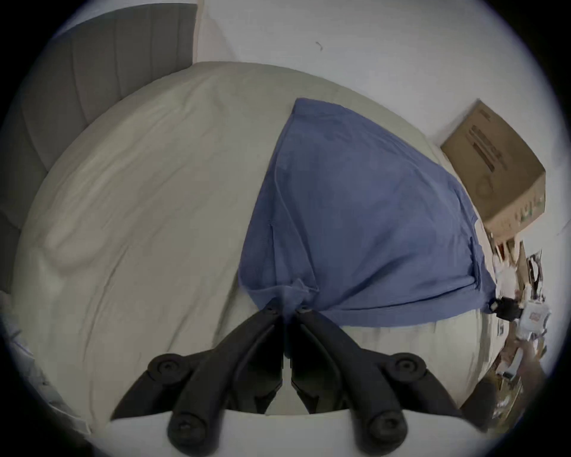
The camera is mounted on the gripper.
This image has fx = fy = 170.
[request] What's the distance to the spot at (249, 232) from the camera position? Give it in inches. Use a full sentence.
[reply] From where the picture was taken, the spot at (249, 232) is about 5.6in away.
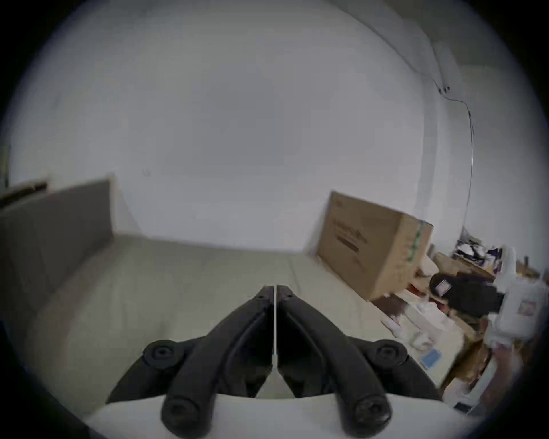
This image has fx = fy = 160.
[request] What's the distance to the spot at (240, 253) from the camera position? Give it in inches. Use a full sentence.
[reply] From where the picture was taken, the spot at (240, 253) is about 38.7in away.
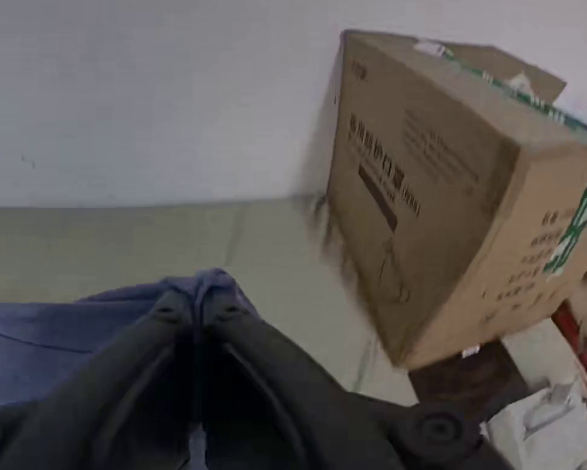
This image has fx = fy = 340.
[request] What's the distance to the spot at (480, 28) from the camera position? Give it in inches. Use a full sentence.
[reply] From where the picture was taken, the spot at (480, 28) is about 33.4in away.
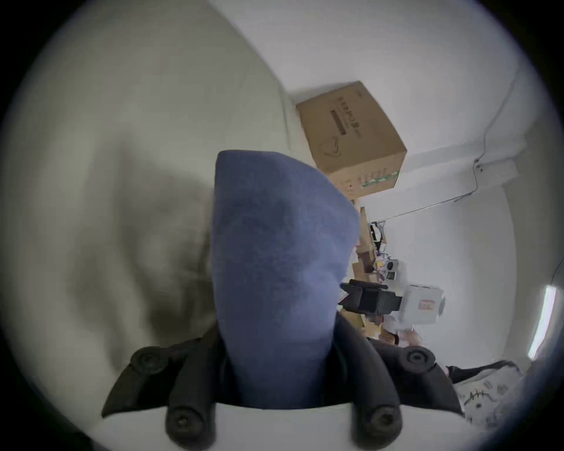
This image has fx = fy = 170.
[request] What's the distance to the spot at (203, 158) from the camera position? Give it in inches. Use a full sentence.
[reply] From where the picture was taken, the spot at (203, 158) is about 6.1in away.
